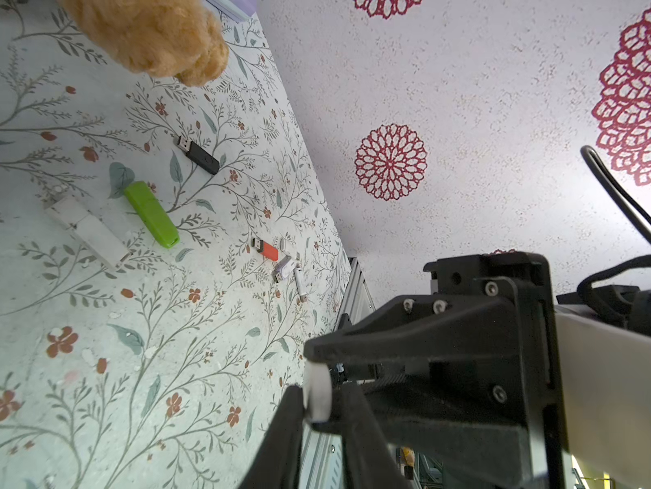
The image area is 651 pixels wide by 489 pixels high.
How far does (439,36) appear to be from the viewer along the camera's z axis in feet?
1.82

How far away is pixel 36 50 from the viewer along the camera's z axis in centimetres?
20.5

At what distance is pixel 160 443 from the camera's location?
0.22 m

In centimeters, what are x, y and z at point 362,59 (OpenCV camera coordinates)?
(8.2, -38.6, 60.5)

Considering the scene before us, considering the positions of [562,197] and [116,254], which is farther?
[562,197]

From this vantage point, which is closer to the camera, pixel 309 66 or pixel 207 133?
pixel 207 133

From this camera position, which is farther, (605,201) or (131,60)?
(605,201)

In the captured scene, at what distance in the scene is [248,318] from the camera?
0.34 m

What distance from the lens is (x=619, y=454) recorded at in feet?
0.31

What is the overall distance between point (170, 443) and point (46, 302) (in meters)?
0.14

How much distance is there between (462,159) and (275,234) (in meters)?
0.48

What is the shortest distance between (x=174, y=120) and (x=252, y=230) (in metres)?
0.15

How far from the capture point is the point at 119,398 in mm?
202

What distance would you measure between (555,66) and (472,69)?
0.504 feet

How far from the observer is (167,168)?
28.8 centimetres

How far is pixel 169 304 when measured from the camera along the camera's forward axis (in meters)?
0.26

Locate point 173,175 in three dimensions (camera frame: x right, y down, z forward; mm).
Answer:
(-161, -69, 294)

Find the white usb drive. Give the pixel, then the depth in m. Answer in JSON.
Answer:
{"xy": [316, 392], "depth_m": 0.100}
